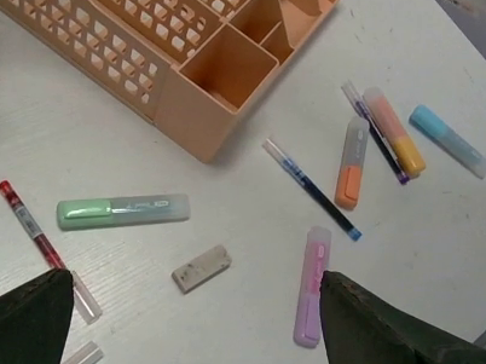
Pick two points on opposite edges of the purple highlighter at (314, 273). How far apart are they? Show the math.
Actual size ≈ 12.0 cm
Opposite edges: (305, 346), (320, 227)
Size in the image = √((320 - 305)² + (346 - 227)²) = 120 px
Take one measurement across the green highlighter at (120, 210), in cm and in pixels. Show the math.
Actual size ≈ 11.8 cm
Opposite edges: (57, 216), (189, 205)
Size in the image = √((189 - 57)² + (216 - 205)²) = 132 px
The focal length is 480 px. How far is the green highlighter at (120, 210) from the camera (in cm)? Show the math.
Depth = focal length × actual size / size in the image = 480 × 11.8 / 132 = 42.9 cm
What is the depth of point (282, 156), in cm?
50.6
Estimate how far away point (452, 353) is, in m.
0.081
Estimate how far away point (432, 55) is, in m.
0.650
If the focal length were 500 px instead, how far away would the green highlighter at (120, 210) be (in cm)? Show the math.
Depth = focal length × actual size / size in the image = 500 × 11.8 / 132 = 44.7 cm
